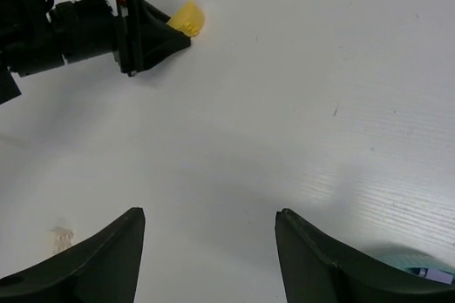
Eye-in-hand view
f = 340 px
In this image, the depth of the yellow curved lego is roughly 427 mm.
From the image, the width of the yellow curved lego is estimated at 36 mm.
